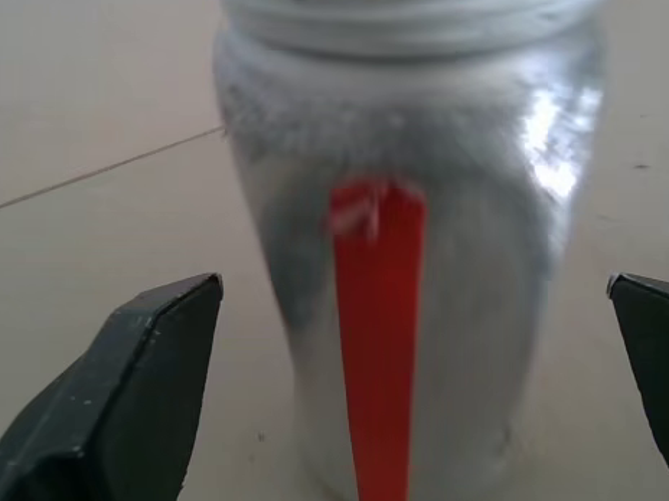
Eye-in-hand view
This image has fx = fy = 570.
| camera range to pixel (668, 239) | 164 mm. |
| pixel (80, 182) depth value | 212 mm. |
| viewer distance to pixel (459, 478) | 107 mm. |
